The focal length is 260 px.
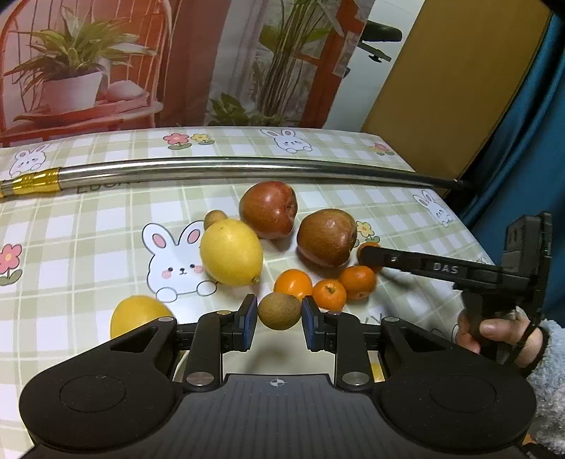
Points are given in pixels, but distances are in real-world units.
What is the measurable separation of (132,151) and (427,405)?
0.402m

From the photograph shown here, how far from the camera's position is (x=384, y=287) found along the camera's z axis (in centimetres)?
29.3

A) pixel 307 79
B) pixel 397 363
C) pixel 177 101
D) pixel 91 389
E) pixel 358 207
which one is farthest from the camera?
pixel 307 79

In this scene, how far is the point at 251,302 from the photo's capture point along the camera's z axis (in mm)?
129

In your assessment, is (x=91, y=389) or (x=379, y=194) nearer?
(x=91, y=389)

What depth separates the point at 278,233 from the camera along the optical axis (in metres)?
0.261

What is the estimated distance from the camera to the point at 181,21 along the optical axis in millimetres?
374

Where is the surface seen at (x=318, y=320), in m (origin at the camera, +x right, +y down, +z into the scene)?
(0.016, 0.036, 0.109)

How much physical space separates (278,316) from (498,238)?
607 mm

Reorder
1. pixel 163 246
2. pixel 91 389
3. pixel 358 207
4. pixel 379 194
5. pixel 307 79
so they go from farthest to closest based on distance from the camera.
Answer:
1. pixel 307 79
2. pixel 379 194
3. pixel 358 207
4. pixel 163 246
5. pixel 91 389

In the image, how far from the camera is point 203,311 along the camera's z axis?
8.34 inches

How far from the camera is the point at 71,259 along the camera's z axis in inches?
7.65

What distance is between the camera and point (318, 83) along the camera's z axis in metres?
0.653

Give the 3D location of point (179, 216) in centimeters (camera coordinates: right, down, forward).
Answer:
(-11.0, -2.2, 27.2)

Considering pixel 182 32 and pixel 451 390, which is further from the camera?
pixel 182 32

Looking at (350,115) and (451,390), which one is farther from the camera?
(350,115)

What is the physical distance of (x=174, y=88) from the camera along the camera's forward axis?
0.499m

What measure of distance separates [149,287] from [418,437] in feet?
0.739

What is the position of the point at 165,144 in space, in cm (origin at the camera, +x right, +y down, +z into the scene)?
(-17.3, -13.9, 35.3)

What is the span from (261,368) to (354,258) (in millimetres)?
178

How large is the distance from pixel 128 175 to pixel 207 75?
1.279 ft

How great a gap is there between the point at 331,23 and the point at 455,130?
424 mm

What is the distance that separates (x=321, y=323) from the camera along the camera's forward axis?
0.108 meters
